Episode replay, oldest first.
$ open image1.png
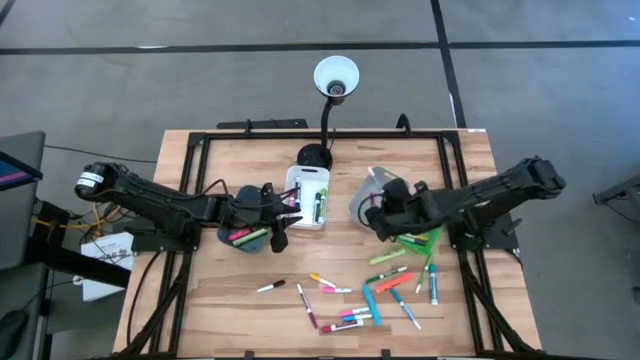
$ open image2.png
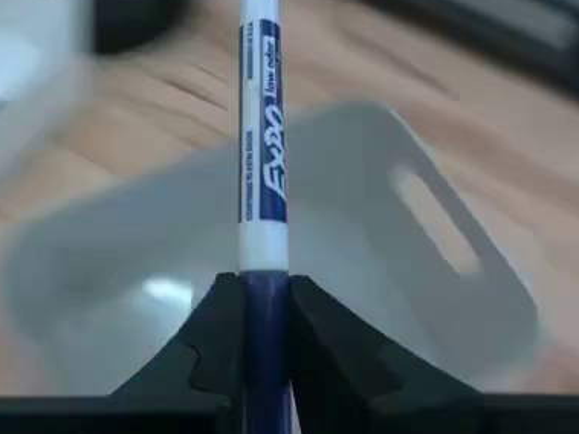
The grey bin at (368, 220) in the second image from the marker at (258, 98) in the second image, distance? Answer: 0.203 metres
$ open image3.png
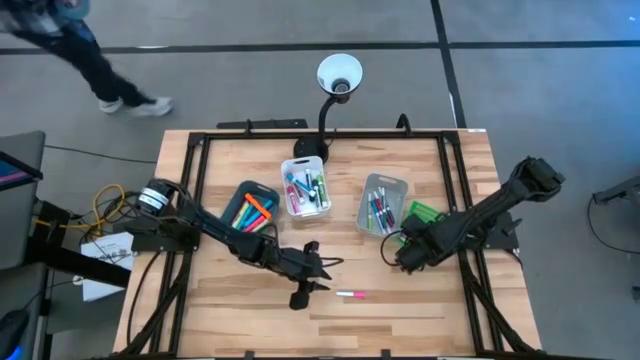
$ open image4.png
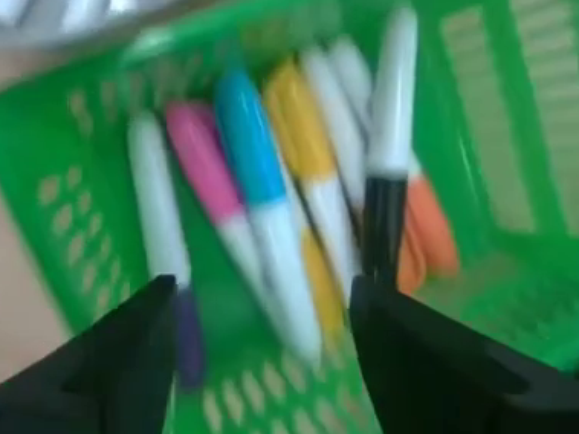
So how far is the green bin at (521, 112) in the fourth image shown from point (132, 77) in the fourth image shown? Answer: 0.123 metres
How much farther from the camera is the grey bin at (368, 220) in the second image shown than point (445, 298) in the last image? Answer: 0.125 metres
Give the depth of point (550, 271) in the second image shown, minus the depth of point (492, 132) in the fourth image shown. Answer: 0.146 metres
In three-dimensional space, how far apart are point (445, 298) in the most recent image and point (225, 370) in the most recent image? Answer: 0.077 metres
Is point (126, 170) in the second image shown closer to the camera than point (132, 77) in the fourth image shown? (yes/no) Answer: No
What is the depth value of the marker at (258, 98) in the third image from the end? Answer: 0.105 metres
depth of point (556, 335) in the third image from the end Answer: 0.306 metres
